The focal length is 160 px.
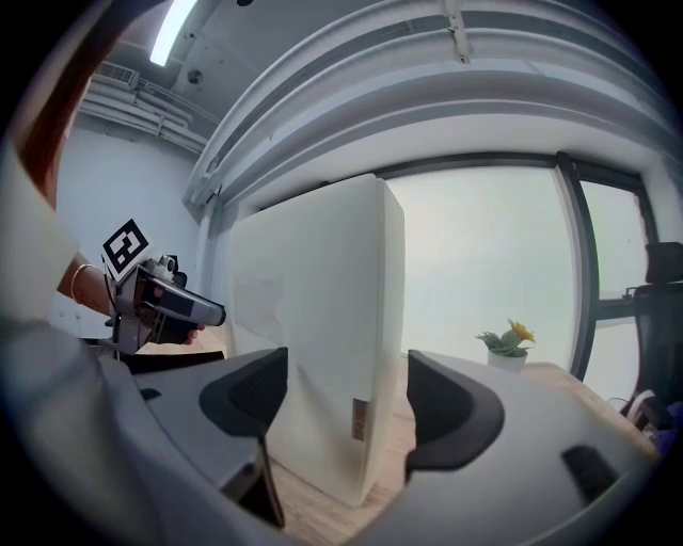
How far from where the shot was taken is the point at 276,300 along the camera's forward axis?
0.358ft

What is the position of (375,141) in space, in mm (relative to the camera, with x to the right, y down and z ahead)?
(176, -726, 749)

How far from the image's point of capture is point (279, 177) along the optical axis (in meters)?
1.12

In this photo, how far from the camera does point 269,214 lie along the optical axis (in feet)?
0.38

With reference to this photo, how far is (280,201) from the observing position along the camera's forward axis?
1517 mm

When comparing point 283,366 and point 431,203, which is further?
point 431,203

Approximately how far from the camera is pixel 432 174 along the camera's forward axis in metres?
0.86

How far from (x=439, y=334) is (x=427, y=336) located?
2.56 inches

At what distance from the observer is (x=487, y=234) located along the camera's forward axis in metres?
0.68

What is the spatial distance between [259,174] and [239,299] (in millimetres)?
1709

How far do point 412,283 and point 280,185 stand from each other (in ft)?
4.19

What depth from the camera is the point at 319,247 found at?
0.356 feet

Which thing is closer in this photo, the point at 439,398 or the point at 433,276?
the point at 439,398

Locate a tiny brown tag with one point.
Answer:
(359, 418)

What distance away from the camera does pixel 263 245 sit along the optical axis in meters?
0.12

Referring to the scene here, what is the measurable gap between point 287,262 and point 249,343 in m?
0.08

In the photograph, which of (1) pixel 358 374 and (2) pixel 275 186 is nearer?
(1) pixel 358 374

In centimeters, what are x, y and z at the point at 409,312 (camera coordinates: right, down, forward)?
(37.4, 23.9, 86.6)
